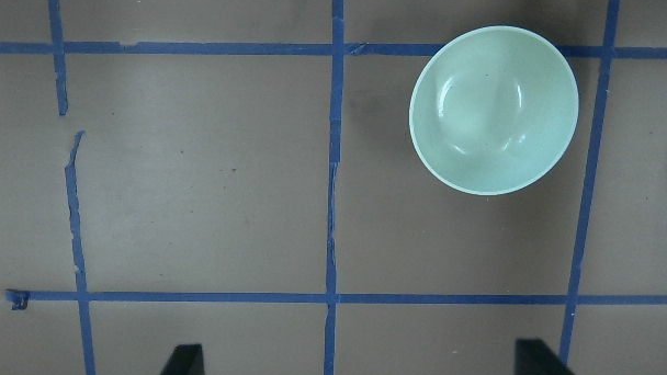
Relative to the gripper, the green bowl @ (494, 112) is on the right.
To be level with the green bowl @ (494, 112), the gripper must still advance 30.8 cm.
